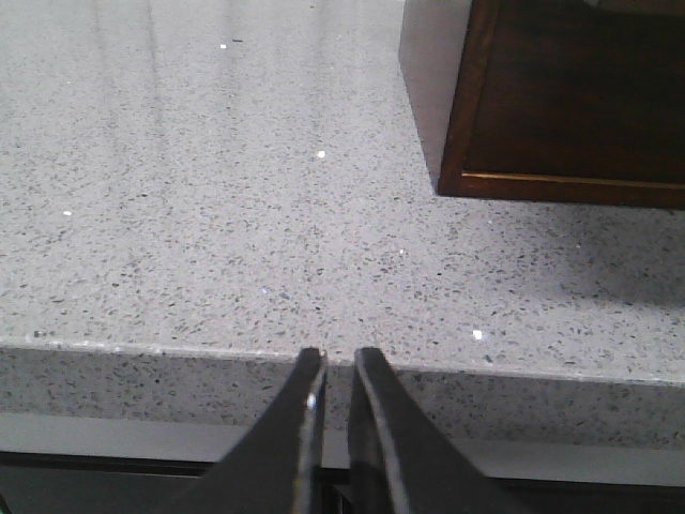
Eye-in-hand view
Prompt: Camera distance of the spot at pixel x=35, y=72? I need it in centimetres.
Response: 41.0

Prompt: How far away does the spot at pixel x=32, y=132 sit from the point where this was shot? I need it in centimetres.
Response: 32.7

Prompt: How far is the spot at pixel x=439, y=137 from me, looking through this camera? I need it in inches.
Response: 11.4

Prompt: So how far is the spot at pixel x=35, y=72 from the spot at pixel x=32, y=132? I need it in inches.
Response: 4.5

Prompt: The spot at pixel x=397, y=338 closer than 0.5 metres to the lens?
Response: Yep

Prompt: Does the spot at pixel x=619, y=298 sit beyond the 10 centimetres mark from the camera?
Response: Yep

